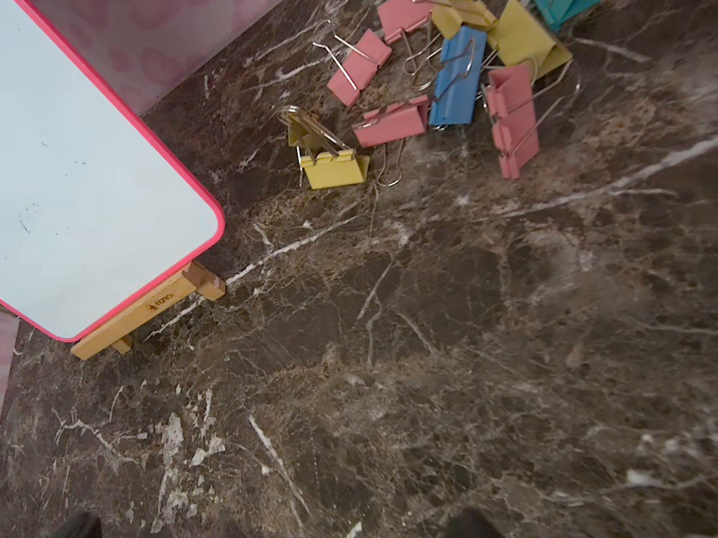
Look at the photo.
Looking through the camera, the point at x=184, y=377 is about 37.6 centimeters away.
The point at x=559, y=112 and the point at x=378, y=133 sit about 11.3 centimeters from each other.
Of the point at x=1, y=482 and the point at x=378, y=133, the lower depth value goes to the point at x=378, y=133.
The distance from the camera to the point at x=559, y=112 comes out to 28.5 centimeters.
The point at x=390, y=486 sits 25.8 centimeters from the camera.
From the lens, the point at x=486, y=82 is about 31.4 centimeters away.
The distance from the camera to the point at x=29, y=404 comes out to 52.2 centimeters.
